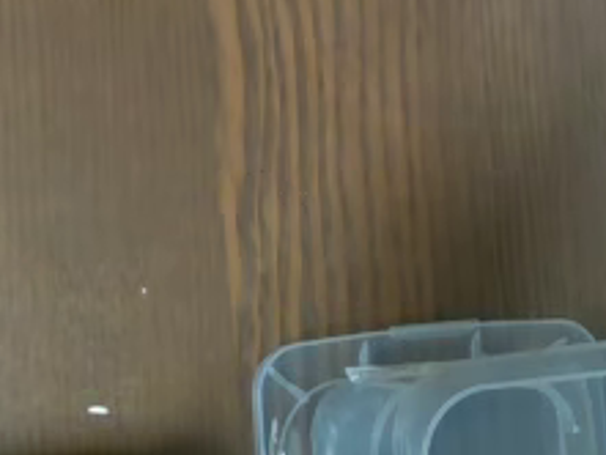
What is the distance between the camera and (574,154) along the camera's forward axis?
0.383m

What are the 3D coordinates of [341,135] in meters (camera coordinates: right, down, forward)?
(0.013, -0.034, 0.349)

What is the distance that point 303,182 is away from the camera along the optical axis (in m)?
0.341

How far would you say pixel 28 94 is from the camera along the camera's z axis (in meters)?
0.305

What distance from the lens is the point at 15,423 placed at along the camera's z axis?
0.290 meters

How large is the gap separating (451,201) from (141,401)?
0.470 feet

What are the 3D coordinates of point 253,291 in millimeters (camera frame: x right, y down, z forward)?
(-19, 24, 329)

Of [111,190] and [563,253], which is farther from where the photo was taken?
[563,253]

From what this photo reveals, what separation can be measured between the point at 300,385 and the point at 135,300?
0.068m

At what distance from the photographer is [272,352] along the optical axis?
0.328m

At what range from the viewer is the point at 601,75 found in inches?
15.45

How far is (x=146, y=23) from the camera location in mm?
324

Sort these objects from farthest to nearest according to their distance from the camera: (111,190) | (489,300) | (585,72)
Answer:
(585,72), (489,300), (111,190)

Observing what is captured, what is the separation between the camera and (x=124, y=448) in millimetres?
303

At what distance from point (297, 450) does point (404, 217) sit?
9.8cm

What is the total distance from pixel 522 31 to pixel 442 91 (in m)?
0.044

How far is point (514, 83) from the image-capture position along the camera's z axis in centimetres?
37.8

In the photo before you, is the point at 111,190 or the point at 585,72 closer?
the point at 111,190

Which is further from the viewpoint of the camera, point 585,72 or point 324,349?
point 585,72

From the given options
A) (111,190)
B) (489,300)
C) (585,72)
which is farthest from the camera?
(585,72)

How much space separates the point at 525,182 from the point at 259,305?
0.395ft

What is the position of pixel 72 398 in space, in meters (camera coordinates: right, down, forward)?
(-0.080, 0.059, 0.298)

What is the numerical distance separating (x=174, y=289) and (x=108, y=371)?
0.038 meters
